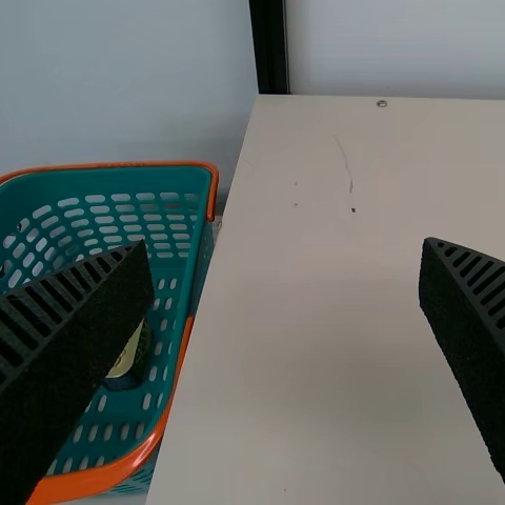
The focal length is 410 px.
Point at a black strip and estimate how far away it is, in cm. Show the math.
Position in the image: (267, 44)
Edges: (254, 48), (285, 46)
Apparent size = √((285 − 254)² + (48 − 46)²) = 31 px
True size ≈ 3.9 cm
Depth = focal length × true size / apparent size = 410 × 3.9 / 31 = 51.6 cm
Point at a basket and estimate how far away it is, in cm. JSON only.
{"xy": [41, 218], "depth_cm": 53.3}
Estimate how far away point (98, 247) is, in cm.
61.2
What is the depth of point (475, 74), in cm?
56.0
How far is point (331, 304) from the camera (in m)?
0.339
